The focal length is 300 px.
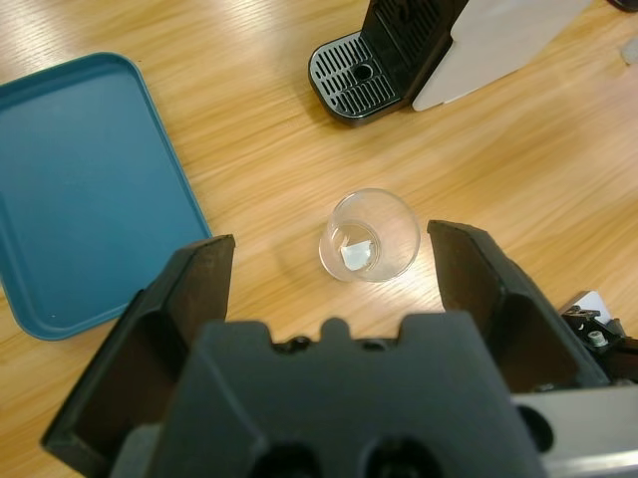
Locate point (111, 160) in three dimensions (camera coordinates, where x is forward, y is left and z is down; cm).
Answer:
(27.4, 20.0, -9.1)

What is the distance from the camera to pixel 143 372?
0.071 meters

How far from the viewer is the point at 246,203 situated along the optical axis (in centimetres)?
29.0

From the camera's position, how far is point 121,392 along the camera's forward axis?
0.063 metres

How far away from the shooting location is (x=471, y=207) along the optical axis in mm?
329

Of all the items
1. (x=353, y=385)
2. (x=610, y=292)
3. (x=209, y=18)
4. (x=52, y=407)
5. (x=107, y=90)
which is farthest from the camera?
(x=610, y=292)

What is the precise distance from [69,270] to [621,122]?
2.169 ft

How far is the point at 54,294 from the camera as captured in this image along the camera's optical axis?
0.254 m

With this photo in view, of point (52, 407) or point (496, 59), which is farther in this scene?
point (496, 59)

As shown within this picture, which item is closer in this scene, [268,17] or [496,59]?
[496,59]

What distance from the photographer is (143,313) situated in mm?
73

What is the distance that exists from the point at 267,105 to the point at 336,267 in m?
0.182

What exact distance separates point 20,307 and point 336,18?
1.380 feet

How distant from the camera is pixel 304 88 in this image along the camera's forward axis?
313 millimetres

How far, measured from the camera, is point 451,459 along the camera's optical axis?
0.129ft

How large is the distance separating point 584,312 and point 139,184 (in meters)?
0.464

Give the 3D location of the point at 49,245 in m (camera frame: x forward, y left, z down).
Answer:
(0.258, 0.244, -0.011)

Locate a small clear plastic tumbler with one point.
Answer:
[370, 234]
